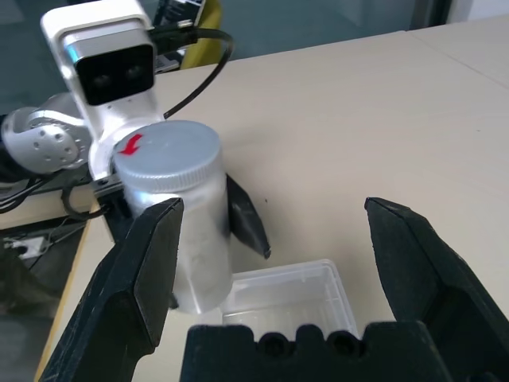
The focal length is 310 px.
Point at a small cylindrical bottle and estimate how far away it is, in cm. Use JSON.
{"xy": [169, 159], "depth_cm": 14.6}
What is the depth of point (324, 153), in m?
0.407
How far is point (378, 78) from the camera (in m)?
0.563
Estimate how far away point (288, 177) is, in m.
0.380
